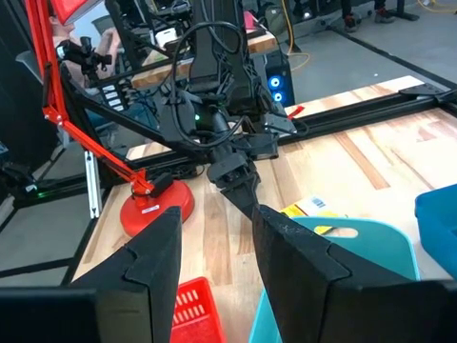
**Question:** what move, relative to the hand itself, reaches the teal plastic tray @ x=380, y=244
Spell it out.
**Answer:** Right twenty centimetres; down fourteen centimetres; forward twenty centimetres.

